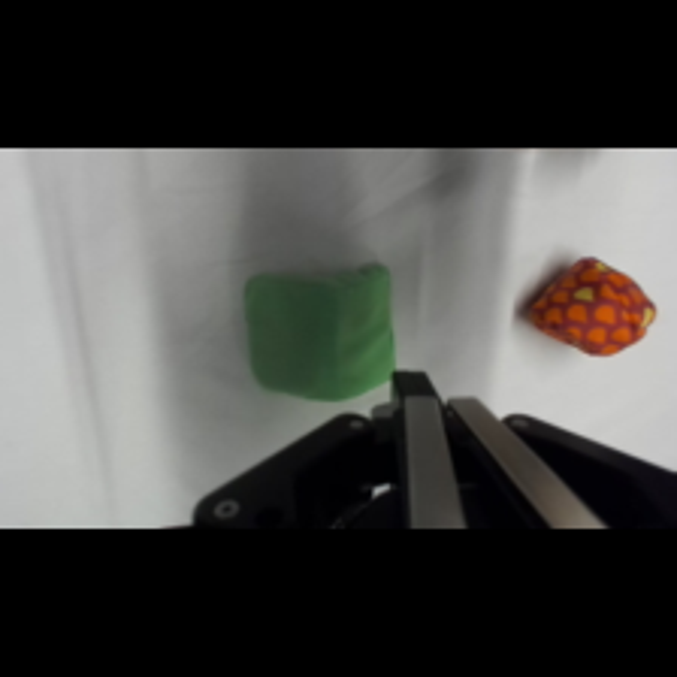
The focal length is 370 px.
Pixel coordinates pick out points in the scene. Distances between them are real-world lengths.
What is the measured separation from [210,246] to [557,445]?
0.701 ft

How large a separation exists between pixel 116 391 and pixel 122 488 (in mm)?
76

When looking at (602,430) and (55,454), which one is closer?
(55,454)

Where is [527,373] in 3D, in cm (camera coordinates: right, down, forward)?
(15.2, 2.5, 29.7)

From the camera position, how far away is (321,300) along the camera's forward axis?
8.60 inches

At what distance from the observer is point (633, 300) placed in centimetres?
22.7

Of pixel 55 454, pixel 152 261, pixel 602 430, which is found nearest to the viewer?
pixel 152 261

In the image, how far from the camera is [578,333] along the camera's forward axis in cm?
23.7

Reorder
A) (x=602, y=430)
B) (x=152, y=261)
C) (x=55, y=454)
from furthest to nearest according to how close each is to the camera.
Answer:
(x=602, y=430)
(x=55, y=454)
(x=152, y=261)

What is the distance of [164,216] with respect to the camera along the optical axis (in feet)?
0.733

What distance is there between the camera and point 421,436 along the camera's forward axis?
10.0cm

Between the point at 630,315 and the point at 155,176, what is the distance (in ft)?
0.985

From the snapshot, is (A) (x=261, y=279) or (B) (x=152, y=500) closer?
(A) (x=261, y=279)

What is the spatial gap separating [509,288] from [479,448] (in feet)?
0.694

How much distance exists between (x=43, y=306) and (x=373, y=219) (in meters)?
0.215

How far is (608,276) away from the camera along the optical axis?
0.770 feet

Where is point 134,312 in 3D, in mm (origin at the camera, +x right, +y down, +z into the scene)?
(-132, -20, 235)

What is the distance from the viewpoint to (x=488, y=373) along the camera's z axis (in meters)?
0.290

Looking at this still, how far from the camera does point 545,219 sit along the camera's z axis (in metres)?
0.264

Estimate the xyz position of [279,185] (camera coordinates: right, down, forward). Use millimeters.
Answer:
(-38, -99, 229)

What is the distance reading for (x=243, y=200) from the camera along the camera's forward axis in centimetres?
22.8

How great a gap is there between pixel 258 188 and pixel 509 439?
20.3 centimetres

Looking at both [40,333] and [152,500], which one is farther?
[152,500]
